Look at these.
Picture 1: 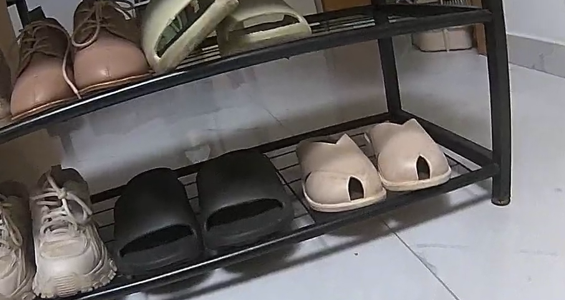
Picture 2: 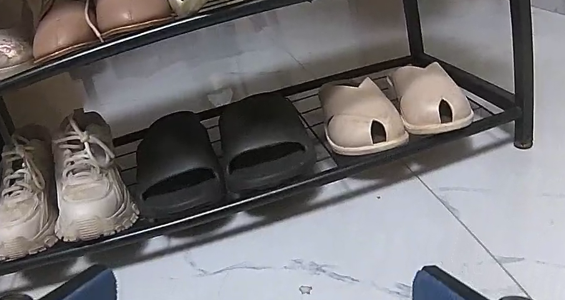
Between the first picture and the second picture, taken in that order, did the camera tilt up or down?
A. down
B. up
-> A
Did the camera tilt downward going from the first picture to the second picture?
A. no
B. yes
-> B
